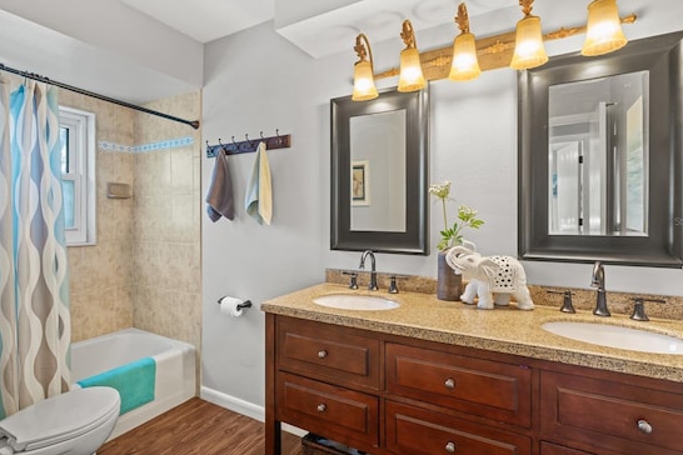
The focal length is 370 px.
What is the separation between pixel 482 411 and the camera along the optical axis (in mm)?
1243

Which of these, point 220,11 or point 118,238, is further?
point 118,238

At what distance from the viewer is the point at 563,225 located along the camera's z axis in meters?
1.62

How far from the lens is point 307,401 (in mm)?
1557

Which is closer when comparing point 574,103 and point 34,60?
point 574,103

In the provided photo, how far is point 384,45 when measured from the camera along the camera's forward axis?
1.94 m

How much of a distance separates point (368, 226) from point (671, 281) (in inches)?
48.5

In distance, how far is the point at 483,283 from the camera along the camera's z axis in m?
1.54

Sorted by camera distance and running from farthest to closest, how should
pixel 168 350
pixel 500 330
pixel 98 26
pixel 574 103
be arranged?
pixel 168 350, pixel 98 26, pixel 574 103, pixel 500 330

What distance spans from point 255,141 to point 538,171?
1.59 m

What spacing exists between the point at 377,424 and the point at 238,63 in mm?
2251

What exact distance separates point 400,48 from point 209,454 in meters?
2.41

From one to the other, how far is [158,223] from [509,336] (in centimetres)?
260

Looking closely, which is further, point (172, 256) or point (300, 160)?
point (172, 256)

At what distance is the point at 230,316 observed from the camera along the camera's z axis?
2462mm

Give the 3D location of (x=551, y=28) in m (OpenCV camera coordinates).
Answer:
(0.89, -0.85, 1.61)

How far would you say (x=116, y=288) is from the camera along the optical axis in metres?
2.86

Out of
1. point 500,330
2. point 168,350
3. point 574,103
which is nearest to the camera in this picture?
point 500,330

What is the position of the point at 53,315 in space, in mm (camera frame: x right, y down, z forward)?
(-1422, 433, 1728)

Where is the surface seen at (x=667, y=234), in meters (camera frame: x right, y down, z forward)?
(1.21, 0.02, 1.45)

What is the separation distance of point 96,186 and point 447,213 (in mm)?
2578

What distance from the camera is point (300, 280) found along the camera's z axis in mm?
2204

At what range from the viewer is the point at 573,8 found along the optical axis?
5.16ft
